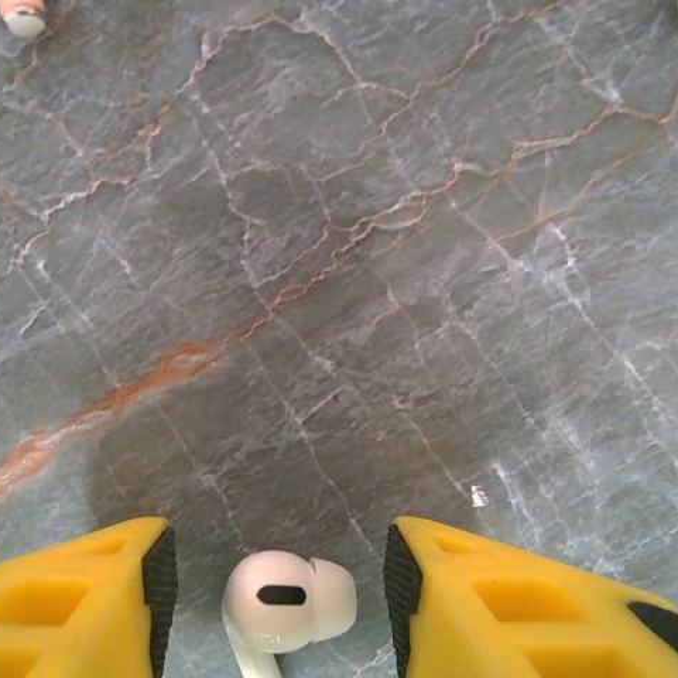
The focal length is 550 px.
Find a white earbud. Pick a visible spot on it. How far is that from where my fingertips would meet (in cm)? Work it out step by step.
Where the fingertips would meet: at (281, 542), depth: about 9.3 cm
White earbud: at (286, 601), depth: about 8.9 cm
Forward = object depth - fingertip depth = 8.9 - 9.3 = -0.4 cm
Right of the fingertips: about 0.1 cm
Down from the fingertips: about 0.8 cm
Distance = sqrt(forward^2 + right^2 + down^2) = sqrt((-0.4)^2 + 0.1^2 + 0.8^2) = 0.9 cm
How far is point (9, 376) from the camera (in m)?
0.09
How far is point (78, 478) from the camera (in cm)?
9.6
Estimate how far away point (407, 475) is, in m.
0.10
